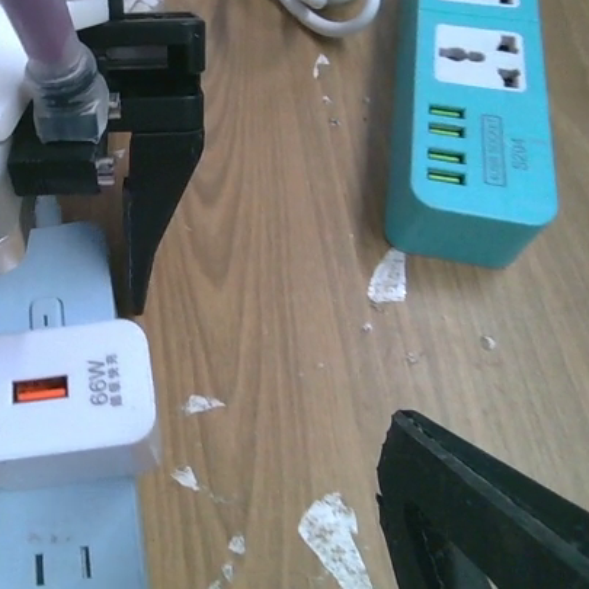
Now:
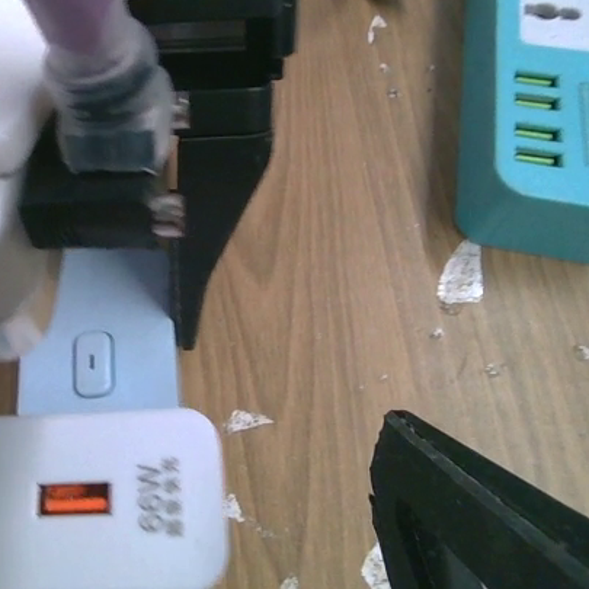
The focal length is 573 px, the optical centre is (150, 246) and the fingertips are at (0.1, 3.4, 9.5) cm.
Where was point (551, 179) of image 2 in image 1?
[457, 195]
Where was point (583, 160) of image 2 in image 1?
[483, 179]
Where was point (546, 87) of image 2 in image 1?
[454, 118]
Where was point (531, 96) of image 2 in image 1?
[442, 125]
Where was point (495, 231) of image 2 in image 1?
[415, 241]
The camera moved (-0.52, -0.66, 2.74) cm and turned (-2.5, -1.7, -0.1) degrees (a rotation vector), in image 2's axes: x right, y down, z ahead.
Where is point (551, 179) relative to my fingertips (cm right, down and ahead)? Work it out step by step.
In image 1: (457, 195)
Lens distortion: small
With the camera's turn undone = (457, 195) rotated by (2.5, 1.7, 0.1) degrees = (481, 169)
Parallax in x = 481 - 551 = -70 px
Pixels from centre = 481 - 150 = 331 px
Depth = (focal length * move right - pixels from centre * move ahead) / parallax = (573 * (-0.52) - 331 * 2.74) / (-70) = (-297.96 - 906.94) / (-70) = -1204.9 / (-70) = 17.2 cm
Right of the camera: about 12.3 cm
Down from the camera: about -2.0 cm
Offset = (right, down, depth) - fingertips = (12.3, -2.0, 17.2) - (0.1, 3.4, 9.5) = (12.2, -5.4, 7.7) cm
If I closed now, would that point be between the fingertips? no
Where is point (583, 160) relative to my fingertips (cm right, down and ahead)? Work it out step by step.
In image 1: (483, 179)
Lens distortion: small
With the camera's turn undone = (483, 179) rotated by (2.5, 1.7, 0.1) degrees = (508, 153)
Parallax in x = 508 - 583 = -75 px
Pixels from centre = 508 - 150 = 358 px
Depth = (focal length * move right - pixels from centre * move ahead) / parallax = (573 * (-0.52) - 358 * 2.74) / (-75) = (-297.96 - 980.92) / (-75) = -1278.88 / (-75) = 17.1 cm
Right of the camera: about 13.1 cm
Down from the camera: about -2.6 cm
Offset = (right, down, depth) - fingertips = (13.1, -2.6, 17.1) - (0.1, 3.4, 9.5) = (13.0, -6.0, 7.6) cm
If I closed now, would that point be between the fingertips? no
